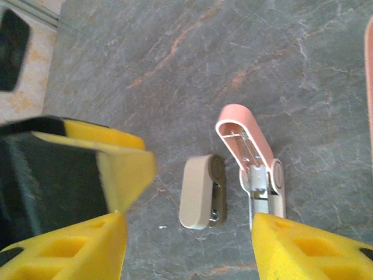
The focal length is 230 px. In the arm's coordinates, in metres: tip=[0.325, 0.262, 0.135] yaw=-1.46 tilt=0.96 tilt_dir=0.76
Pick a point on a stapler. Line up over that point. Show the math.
Stapler: pixel (252, 153)
Going straight down, the gripper lands at: (280, 212)
Error right in the image ~ -0.008 m
Error up in the image ~ 0.042 m
Image right, in the arm's axes = (cos(yaw), sin(yaw)) = (cos(-1.46), sin(-1.46)) = (0.111, -0.994)
Image up, in the arm's axes = (-sin(yaw), cos(yaw)) = (0.994, 0.111)
Move = error right * image right + error up * image up = -0.008 * (0.111, -0.994) + 0.042 * (0.994, 0.111) = (0.041, 0.013) m
New position = tip + move = (0.325, 0.262) + (0.041, 0.013) = (0.366, 0.275) m
Distance to move = sqrt(0.041**2 + 0.013**2) = 0.043 m
Lined up before moving (within 0.02 m)? 0.043 >= 0.02, so no
